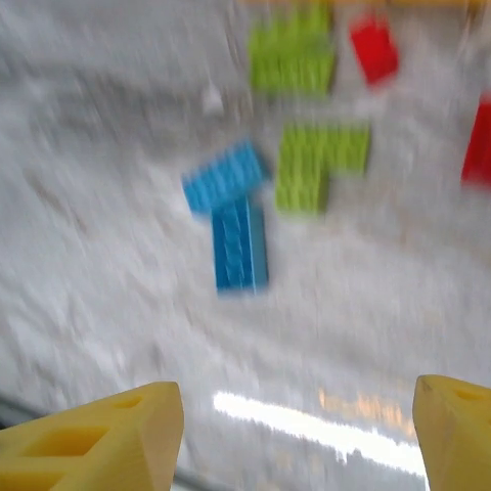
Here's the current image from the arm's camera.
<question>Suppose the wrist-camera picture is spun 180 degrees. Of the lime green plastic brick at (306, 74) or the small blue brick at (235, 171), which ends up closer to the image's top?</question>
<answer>The small blue brick.</answer>
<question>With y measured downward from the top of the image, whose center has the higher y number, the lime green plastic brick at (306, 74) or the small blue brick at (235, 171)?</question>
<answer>The small blue brick.</answer>
